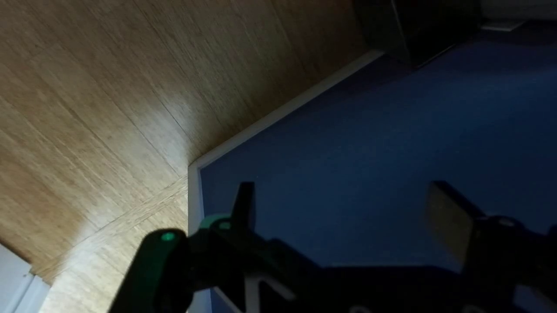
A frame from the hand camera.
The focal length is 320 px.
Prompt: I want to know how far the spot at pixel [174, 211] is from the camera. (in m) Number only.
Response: 1.460

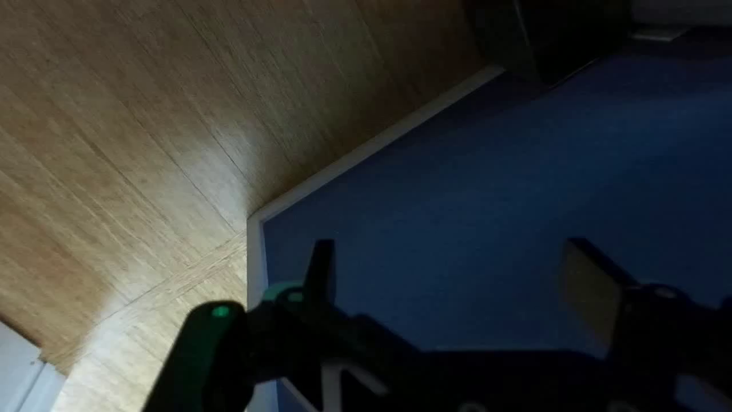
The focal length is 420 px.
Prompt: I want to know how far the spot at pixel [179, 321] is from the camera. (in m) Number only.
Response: 1.484

